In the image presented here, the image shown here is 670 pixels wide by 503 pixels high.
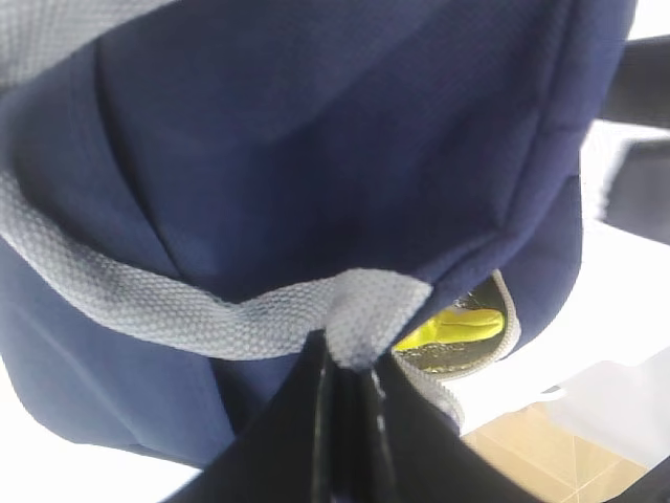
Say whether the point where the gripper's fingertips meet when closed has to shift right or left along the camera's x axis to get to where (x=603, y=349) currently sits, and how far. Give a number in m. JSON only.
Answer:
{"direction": "right", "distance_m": 0.241}

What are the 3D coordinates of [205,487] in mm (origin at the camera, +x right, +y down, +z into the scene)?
(-16, 31, 63)

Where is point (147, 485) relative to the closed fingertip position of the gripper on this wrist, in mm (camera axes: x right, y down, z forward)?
(-105, 105, 163)

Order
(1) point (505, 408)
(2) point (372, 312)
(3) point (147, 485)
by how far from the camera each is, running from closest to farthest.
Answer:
1. (2) point (372, 312)
2. (3) point (147, 485)
3. (1) point (505, 408)

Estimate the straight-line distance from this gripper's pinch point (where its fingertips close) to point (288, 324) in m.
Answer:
0.017

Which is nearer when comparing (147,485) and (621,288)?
(147,485)

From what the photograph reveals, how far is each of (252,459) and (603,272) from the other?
0.464 metres

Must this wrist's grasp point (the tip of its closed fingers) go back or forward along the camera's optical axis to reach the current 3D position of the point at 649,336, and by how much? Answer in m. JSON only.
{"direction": "forward", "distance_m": 0.384}

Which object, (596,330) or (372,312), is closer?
(372,312)

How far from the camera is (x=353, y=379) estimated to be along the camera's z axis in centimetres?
9.7

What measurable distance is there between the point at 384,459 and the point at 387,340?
3.5 cm

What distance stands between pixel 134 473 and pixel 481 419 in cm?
25.7

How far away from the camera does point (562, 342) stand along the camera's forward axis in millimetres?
444

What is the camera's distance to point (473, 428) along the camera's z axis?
40.2cm

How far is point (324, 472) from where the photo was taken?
0.226ft

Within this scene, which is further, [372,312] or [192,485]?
[372,312]

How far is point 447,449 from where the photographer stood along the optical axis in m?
0.073

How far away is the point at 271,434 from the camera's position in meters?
0.076

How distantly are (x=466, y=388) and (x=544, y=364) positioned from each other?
0.289ft

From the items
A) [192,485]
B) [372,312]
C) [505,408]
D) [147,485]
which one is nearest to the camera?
[192,485]

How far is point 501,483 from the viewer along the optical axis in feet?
0.211

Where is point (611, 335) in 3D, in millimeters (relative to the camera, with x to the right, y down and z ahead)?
(253, 93, 475)

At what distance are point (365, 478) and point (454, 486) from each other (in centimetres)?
2.2

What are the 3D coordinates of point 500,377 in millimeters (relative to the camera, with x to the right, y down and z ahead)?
(132, 114, 412)

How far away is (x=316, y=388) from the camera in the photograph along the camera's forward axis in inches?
3.52

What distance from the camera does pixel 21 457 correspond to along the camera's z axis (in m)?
0.252
